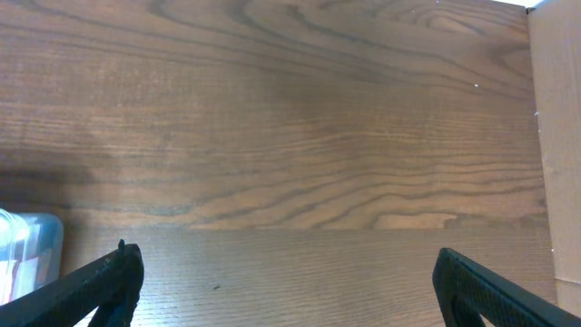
fingers to the container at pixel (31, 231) forward along the tool axis - 124mm
end effector lateral offset to the container - Left: 215mm
